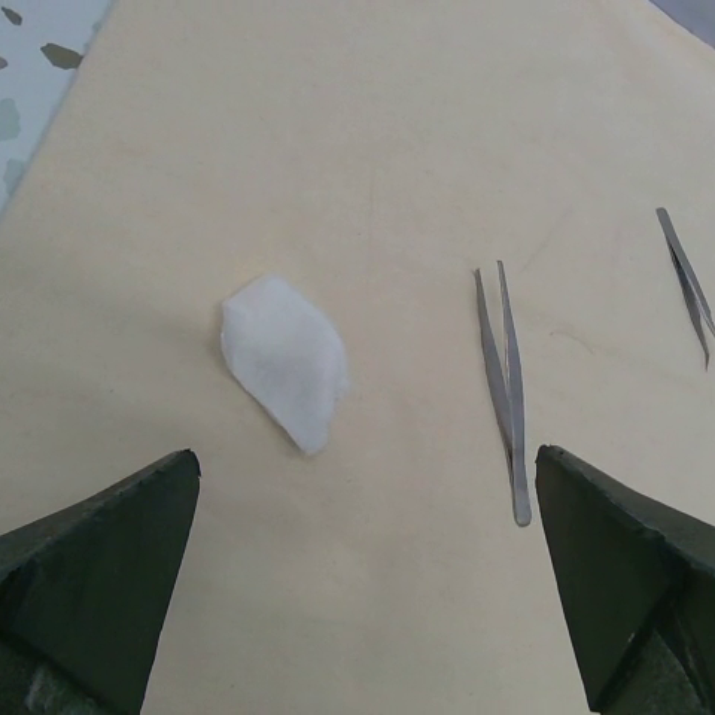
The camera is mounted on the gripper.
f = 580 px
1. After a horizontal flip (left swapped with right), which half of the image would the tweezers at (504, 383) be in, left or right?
left
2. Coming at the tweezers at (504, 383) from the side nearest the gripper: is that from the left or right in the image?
left
